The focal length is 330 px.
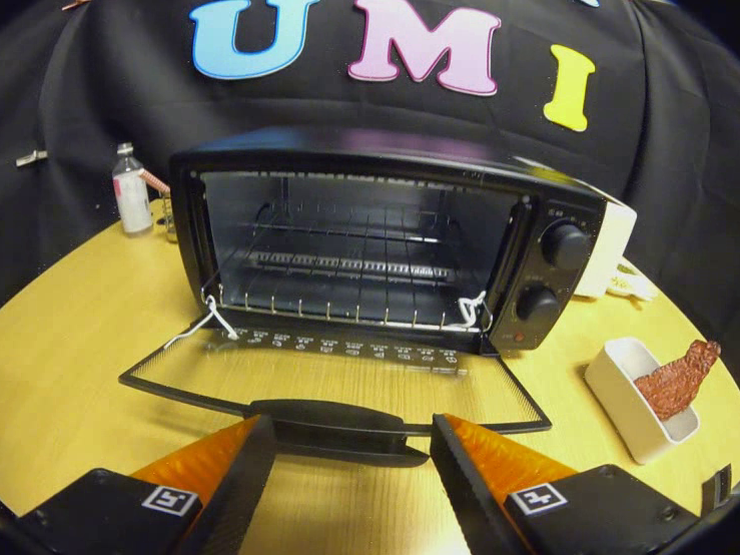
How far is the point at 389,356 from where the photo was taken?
28.9 centimetres

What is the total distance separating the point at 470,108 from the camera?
26.65 inches

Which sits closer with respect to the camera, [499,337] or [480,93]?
[499,337]

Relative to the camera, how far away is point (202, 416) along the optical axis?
0.680ft

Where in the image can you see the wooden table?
(51, 357)

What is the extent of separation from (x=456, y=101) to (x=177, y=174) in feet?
2.317

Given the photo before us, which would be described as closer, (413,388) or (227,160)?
(227,160)

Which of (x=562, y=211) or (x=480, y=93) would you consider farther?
(x=480, y=93)

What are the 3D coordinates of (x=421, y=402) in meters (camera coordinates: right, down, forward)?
(0.043, 0.116, 0.247)

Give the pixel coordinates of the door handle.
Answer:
(341, 427)

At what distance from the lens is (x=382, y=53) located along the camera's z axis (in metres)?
0.593

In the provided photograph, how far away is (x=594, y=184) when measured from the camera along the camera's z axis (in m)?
0.793

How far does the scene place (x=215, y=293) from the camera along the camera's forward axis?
0.897 ft

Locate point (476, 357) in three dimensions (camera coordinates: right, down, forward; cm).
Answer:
(10.3, 8.6, 29.5)

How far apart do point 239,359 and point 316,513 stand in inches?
6.50

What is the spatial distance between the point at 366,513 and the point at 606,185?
43.56 inches

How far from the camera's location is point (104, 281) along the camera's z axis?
1.144 ft

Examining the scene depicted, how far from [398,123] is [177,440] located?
2.579 ft

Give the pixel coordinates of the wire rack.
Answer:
(341,266)

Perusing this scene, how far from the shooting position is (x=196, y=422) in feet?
0.660

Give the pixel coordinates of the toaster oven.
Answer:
(392, 236)

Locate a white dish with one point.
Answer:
[632, 402]

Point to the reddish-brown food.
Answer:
[677, 382]
